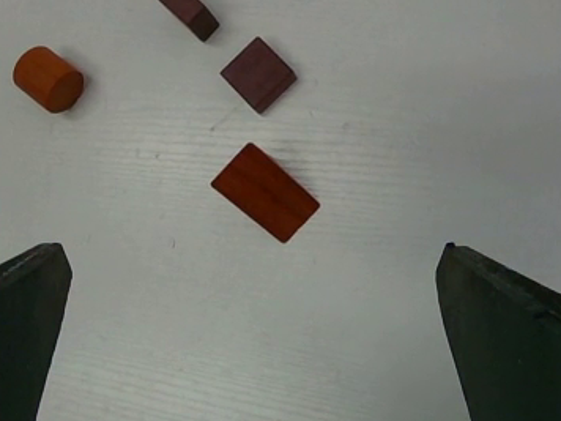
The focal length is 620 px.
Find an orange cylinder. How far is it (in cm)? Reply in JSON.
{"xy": [41, 74], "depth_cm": 34.9}
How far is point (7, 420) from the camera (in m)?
0.114
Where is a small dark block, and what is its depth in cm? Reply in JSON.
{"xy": [259, 74], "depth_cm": 33.5}
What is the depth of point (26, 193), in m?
0.373
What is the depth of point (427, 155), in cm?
32.4
